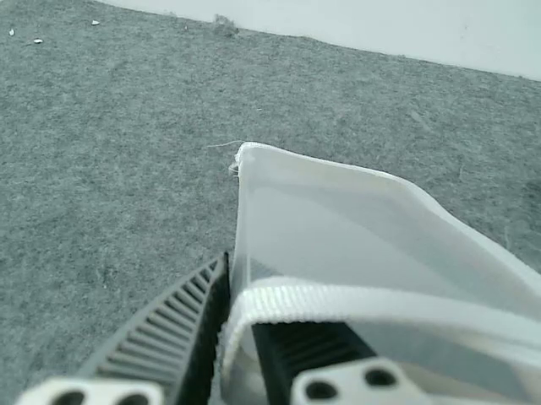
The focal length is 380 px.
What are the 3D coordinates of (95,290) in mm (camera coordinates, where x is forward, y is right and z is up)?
(247, -112, -54)

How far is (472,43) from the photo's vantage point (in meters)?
0.417

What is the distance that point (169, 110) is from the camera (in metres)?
0.351

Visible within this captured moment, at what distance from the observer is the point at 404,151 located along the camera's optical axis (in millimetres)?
352

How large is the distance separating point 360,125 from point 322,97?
50 mm

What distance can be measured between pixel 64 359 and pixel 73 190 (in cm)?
12.9

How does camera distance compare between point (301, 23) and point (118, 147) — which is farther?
point (301, 23)

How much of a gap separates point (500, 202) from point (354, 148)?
129mm

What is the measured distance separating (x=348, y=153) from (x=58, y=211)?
0.241 meters

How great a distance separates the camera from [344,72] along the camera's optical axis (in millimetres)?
408

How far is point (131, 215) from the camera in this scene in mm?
281

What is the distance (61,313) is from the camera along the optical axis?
237 millimetres

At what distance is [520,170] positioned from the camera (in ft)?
1.131

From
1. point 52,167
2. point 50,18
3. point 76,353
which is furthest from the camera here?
point 50,18

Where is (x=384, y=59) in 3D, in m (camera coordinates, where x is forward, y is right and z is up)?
(0.424, 0.127, 0.163)

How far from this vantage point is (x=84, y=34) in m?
0.427
